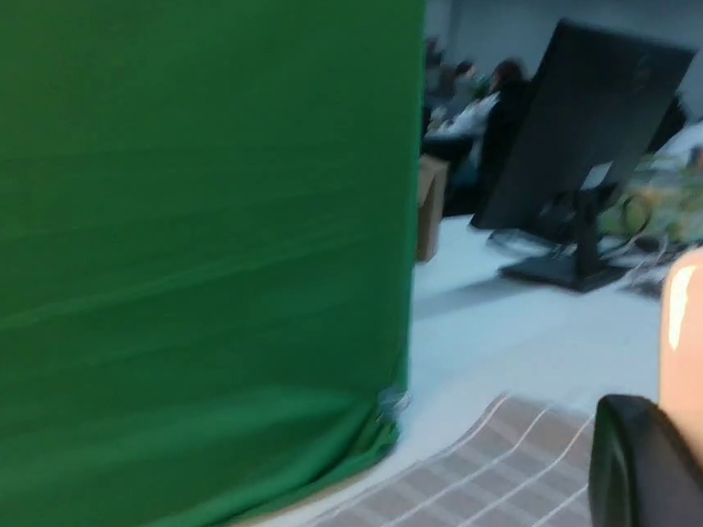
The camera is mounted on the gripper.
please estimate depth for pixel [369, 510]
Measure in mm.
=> From where the picture was taken, pixel [369, 510] is about 591 millimeters away.
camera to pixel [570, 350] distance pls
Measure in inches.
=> The range from the camera to pixel [570, 350] is 38.6 inches.
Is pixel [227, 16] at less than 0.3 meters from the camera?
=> No.
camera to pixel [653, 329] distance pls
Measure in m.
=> The z-distance from the camera to pixel [653, 329] is 1.091 meters.
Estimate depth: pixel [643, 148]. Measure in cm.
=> In this image, the depth of pixel [643, 148] is roughly 140.3 centimeters.
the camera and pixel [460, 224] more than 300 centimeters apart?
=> No.
